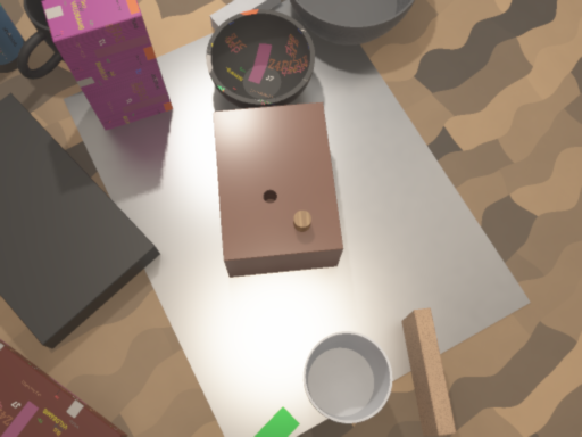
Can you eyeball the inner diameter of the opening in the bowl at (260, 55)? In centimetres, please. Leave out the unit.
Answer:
9.8
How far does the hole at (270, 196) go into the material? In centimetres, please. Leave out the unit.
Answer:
2.4
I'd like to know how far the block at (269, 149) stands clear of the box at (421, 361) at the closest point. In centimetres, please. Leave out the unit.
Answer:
7.8
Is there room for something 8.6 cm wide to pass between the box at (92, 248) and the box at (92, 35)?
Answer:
No.
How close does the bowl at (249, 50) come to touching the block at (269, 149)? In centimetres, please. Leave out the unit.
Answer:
1.0
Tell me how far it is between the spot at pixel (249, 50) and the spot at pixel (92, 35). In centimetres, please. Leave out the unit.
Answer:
19.7
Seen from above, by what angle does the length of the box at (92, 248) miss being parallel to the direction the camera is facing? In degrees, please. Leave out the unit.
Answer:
47
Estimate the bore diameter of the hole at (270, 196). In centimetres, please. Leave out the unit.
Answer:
1.3
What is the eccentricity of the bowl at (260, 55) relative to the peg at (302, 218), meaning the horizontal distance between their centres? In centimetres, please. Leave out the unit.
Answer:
18.1
